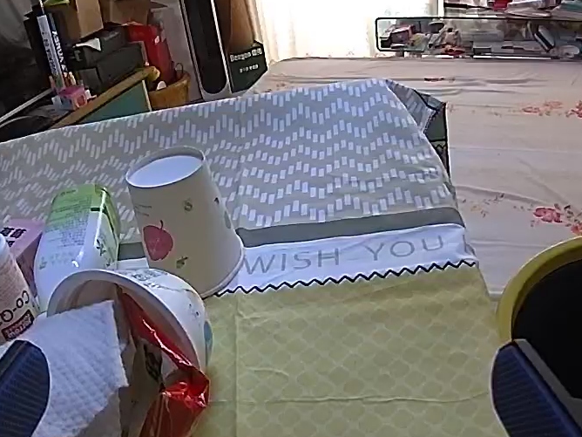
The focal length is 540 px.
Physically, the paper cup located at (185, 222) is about 9.7 cm in length.
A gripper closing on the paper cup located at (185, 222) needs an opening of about 5.7 cm.
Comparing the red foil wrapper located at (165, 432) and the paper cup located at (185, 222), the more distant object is the paper cup.
